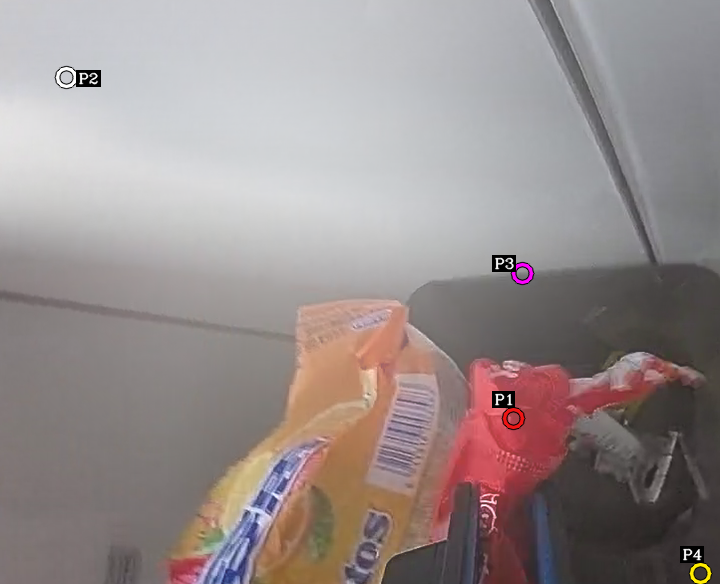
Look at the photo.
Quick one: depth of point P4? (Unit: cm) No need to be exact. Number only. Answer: 28
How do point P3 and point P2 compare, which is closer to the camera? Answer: point P2
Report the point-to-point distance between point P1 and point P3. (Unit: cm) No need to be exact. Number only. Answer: 27
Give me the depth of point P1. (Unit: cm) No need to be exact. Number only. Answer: 11
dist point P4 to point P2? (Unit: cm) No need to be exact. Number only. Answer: 36
